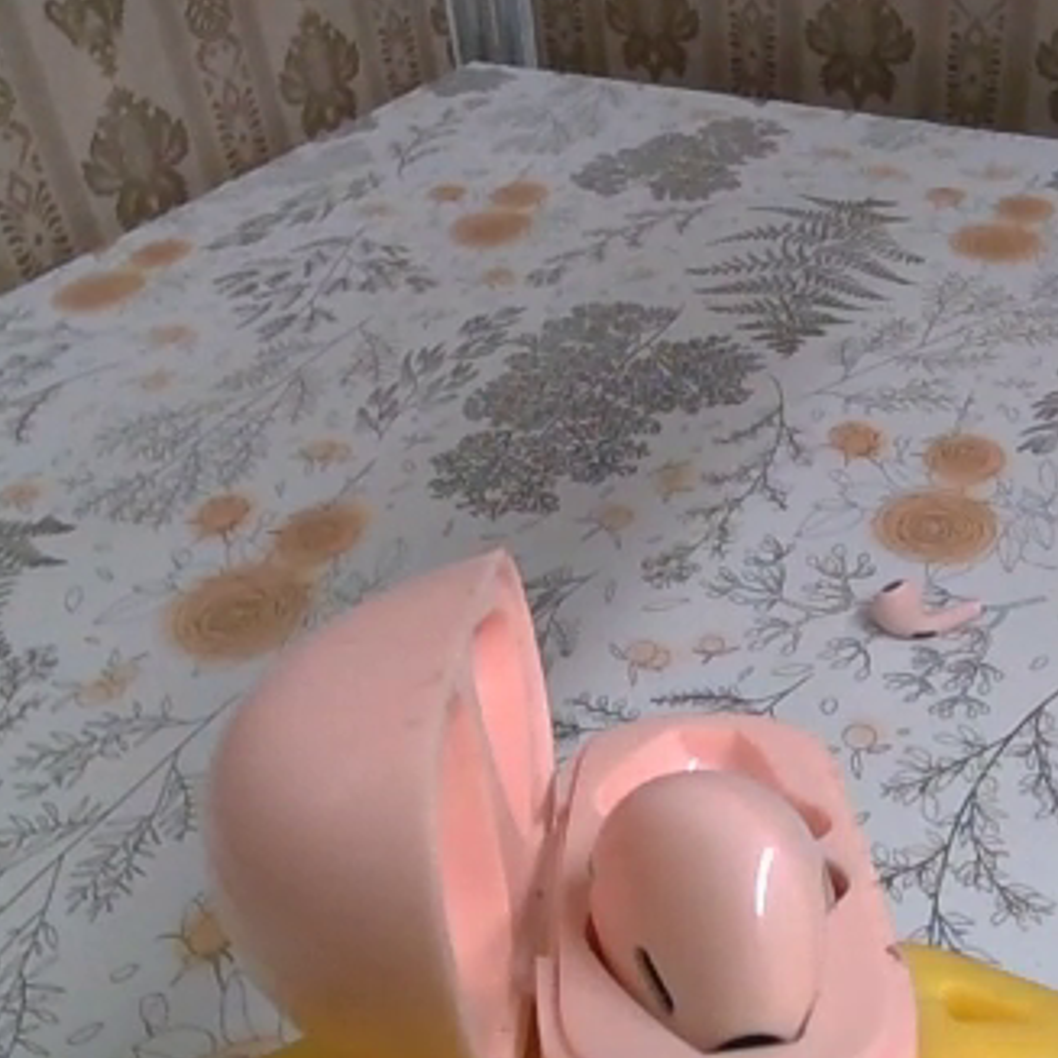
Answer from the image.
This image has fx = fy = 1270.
> If the photo were cut vertically halfway between the lid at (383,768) and the earbud at (706,871), would the lid be on the left or right piece?
left
> If I crop a thin strip at a time from the left side, which of the lid or the earbud at (706,871) stays in the picture longer?
the earbud
